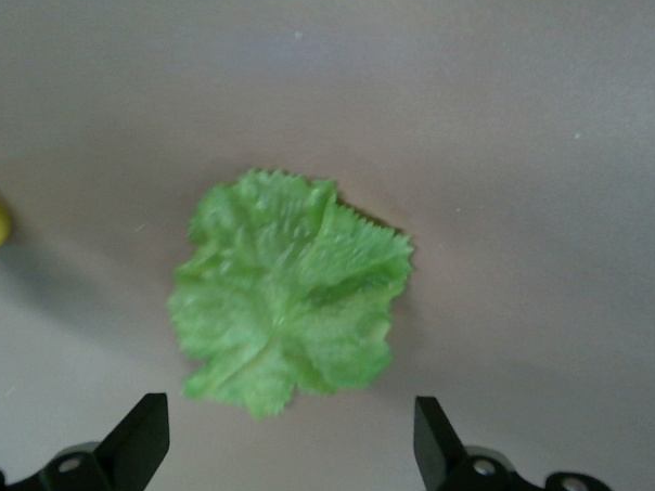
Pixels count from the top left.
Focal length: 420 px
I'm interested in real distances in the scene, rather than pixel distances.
1. What is the direct line distance between point x=567, y=35 and point x=427, y=299?
12.0 centimetres.
2. distance camera point x=630, y=472
21.3 centimetres.
3. Estimate the distance that separates point x=616, y=418 and point x=362, y=108.
19.2 centimetres.
